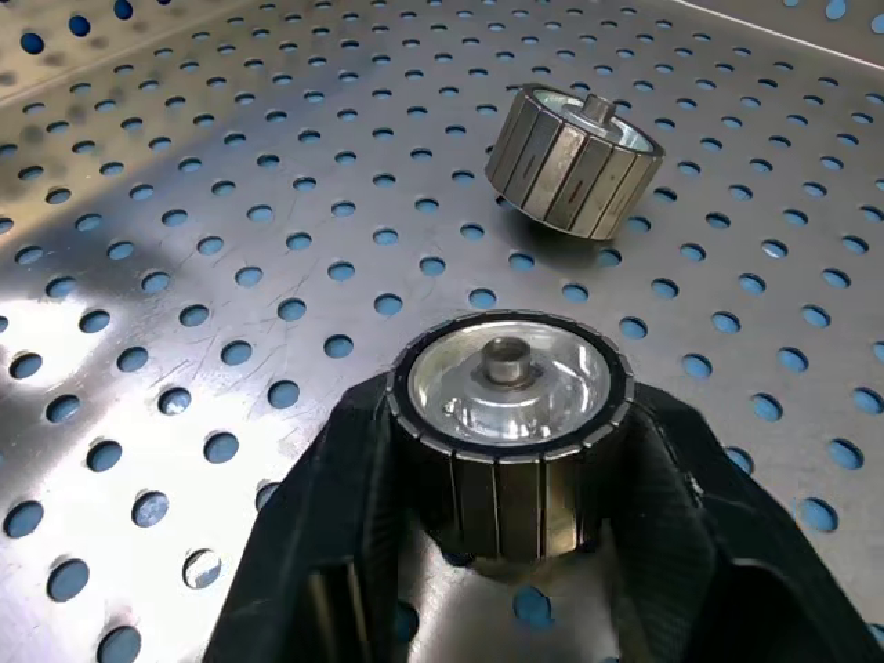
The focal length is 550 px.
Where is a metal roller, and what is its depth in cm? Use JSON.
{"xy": [572, 165], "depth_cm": 11.4}
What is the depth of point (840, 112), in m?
0.17
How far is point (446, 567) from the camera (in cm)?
9.0
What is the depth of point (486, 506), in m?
0.07
